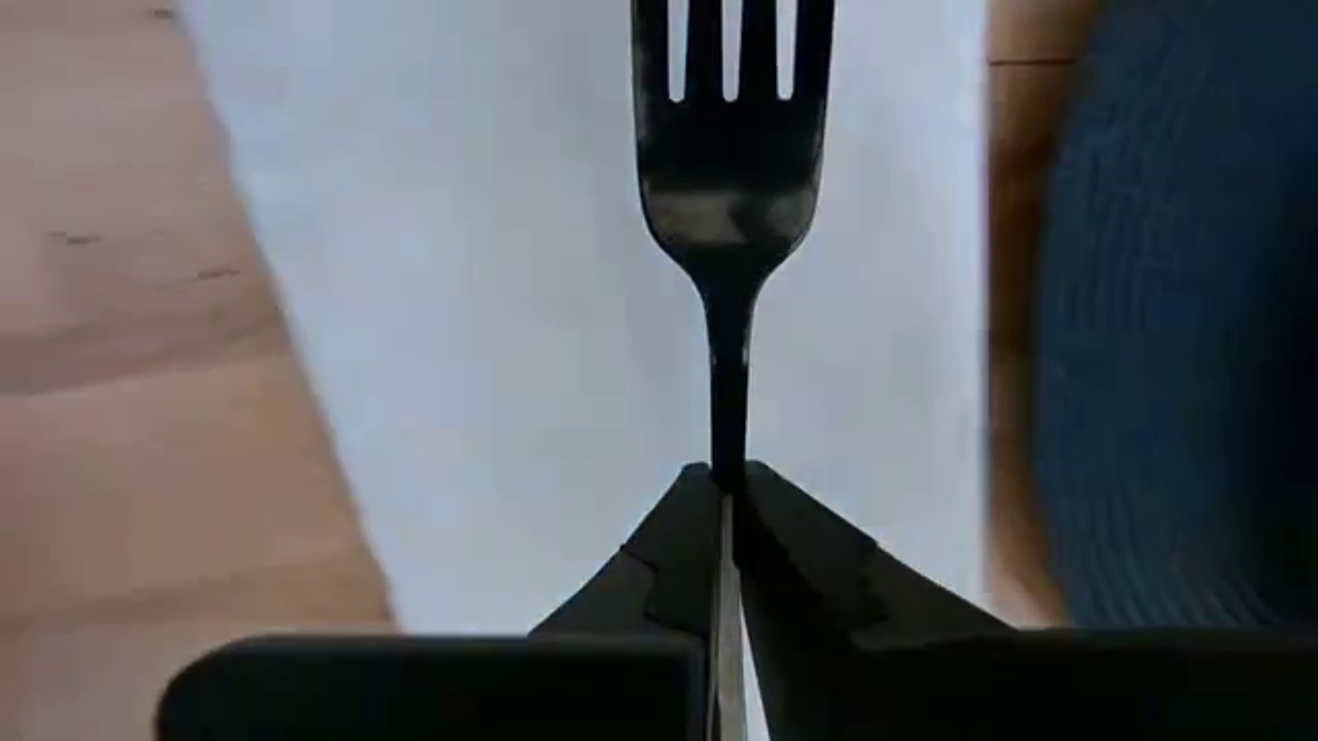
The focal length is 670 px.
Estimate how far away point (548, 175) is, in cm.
12.5
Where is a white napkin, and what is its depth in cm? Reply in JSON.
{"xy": [491, 305], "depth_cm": 13.2}
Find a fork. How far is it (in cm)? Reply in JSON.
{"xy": [730, 153], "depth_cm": 8.8}
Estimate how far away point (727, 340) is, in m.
0.09
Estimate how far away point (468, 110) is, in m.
0.12
